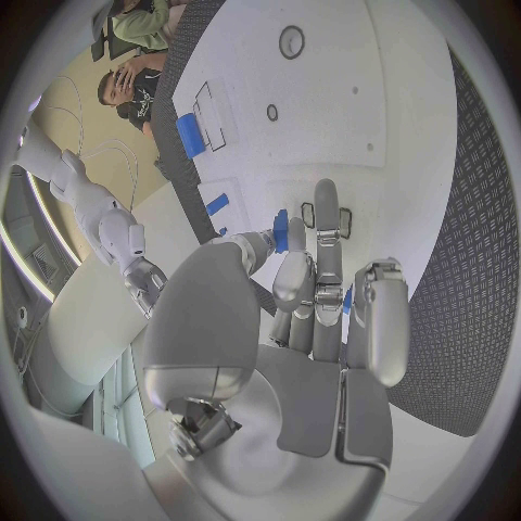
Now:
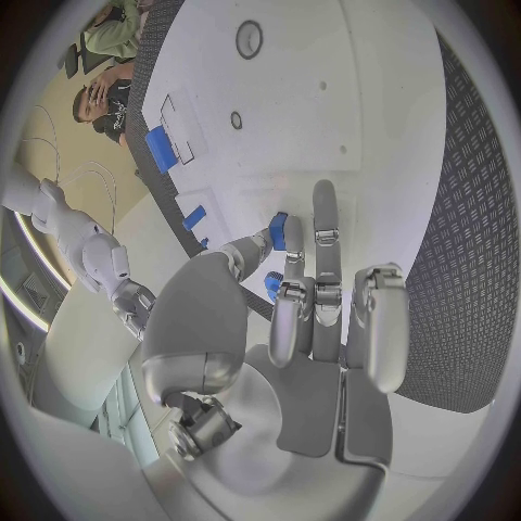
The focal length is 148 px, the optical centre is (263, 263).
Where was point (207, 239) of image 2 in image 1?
[226, 228]
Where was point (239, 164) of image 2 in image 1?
[270, 154]
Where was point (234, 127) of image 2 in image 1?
[270, 119]
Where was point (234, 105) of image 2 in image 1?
[272, 99]
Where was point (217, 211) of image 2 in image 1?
[240, 200]
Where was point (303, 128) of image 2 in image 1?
[335, 125]
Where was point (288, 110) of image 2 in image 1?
[322, 108]
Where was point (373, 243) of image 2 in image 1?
[392, 239]
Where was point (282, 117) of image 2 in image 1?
[317, 114]
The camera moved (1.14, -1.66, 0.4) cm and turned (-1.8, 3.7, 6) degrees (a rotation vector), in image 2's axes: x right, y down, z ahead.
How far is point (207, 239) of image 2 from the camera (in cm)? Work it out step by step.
In image 1: (226, 228)
Lens distortion: too large to triangulate
Depth by eye ≈ 28.1 cm
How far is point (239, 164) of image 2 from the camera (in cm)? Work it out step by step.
In image 1: (270, 154)
Lens distortion: too large to triangulate
Depth by eye ≈ 12.4 cm
